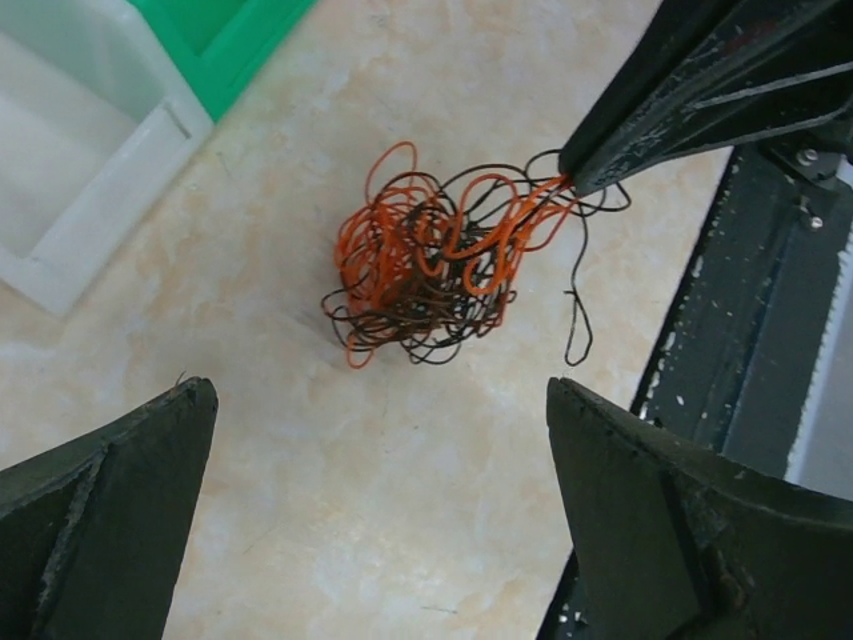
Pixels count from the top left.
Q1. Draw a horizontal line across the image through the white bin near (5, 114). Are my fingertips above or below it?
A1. Below

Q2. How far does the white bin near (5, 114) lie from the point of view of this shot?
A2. 28.7 cm

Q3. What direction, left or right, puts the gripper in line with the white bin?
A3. Left

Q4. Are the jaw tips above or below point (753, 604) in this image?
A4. Above

